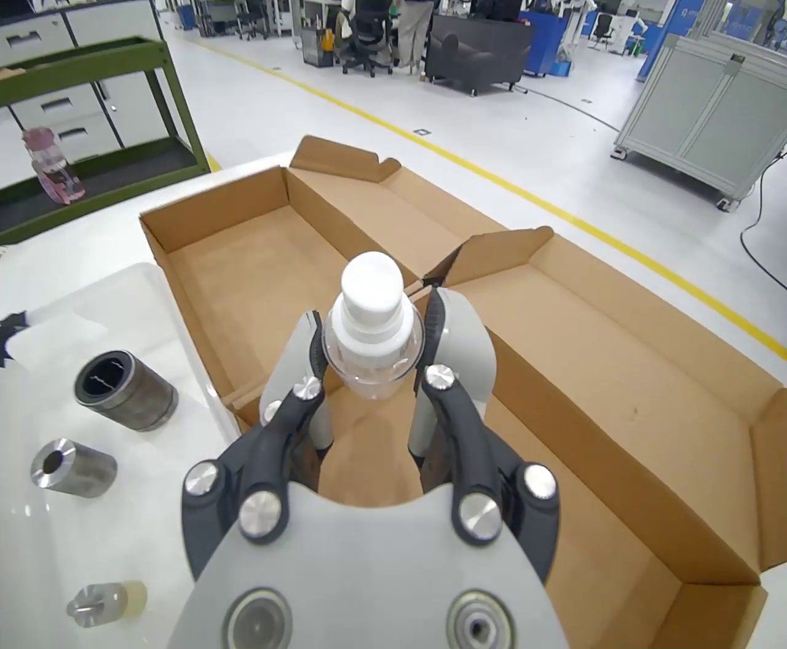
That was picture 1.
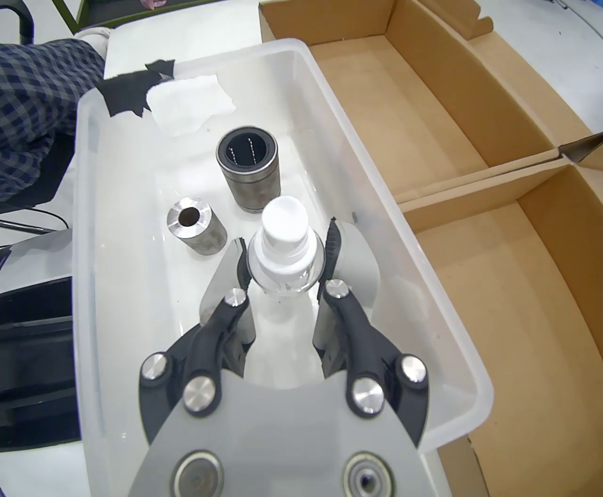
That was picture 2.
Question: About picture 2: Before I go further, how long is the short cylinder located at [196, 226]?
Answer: 58 mm

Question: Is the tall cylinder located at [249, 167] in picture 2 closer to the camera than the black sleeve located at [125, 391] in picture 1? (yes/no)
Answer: yes

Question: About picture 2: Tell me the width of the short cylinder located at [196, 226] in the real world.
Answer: 35 mm

